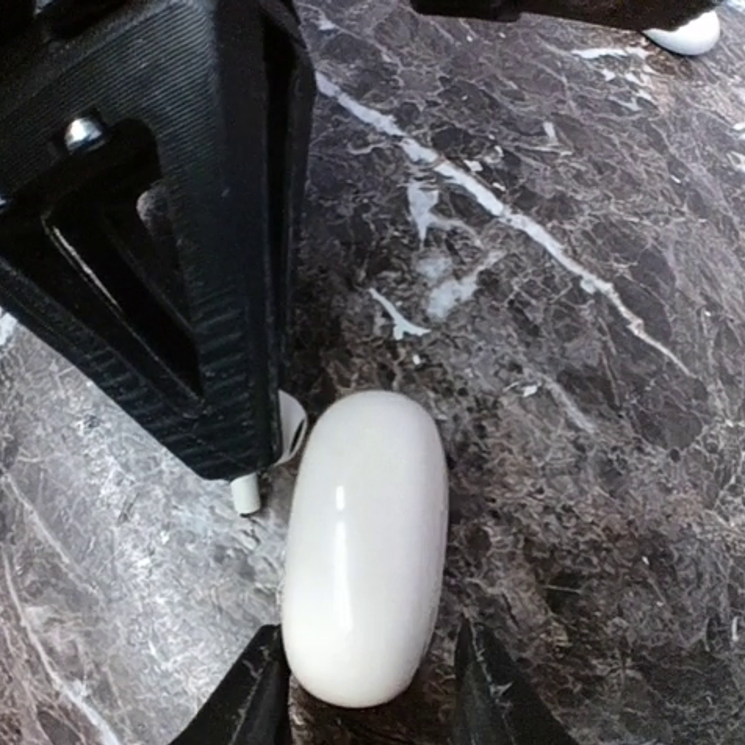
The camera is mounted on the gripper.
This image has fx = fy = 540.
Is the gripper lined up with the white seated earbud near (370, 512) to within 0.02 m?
No
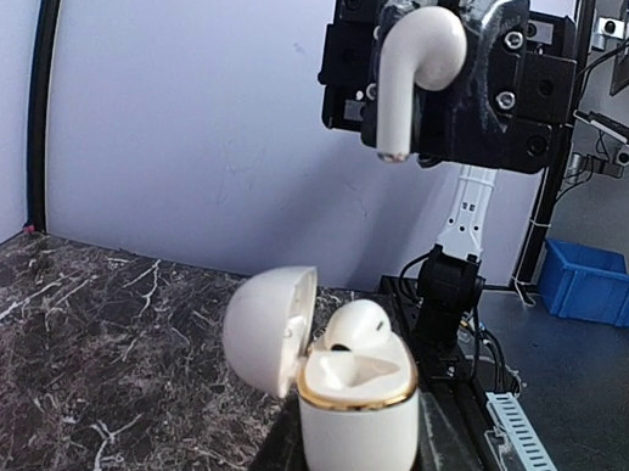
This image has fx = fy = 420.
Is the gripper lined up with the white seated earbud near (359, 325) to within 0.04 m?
Yes
